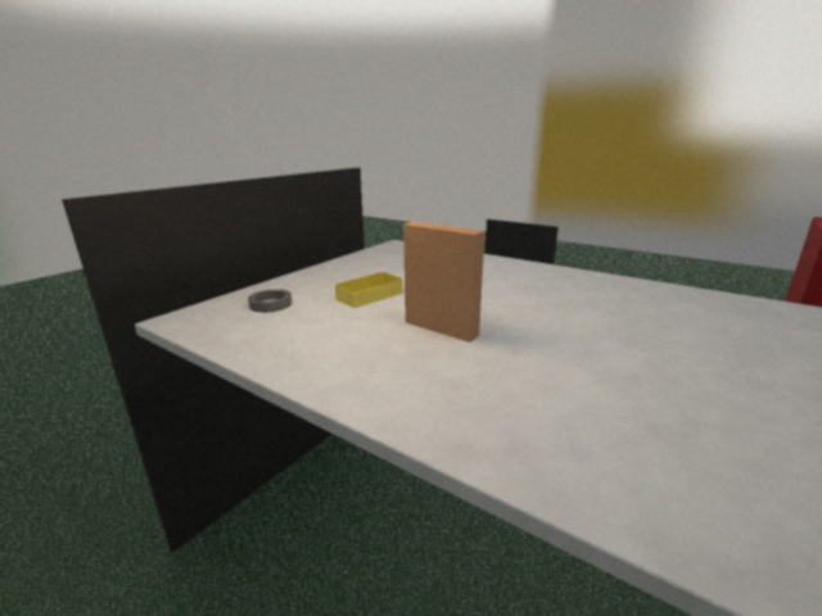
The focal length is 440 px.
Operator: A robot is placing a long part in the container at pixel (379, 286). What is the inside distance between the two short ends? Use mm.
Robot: 164
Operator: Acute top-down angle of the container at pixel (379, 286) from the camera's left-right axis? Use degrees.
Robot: 42
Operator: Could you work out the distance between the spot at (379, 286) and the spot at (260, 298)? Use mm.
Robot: 315
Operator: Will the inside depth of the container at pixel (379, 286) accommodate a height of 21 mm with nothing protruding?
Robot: Yes
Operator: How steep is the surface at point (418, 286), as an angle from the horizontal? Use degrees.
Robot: 90
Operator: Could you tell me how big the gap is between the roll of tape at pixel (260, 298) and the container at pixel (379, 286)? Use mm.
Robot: 113
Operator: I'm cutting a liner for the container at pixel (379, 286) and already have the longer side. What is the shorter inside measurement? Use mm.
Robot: 92
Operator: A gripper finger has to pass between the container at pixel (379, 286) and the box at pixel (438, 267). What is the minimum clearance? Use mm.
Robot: 146
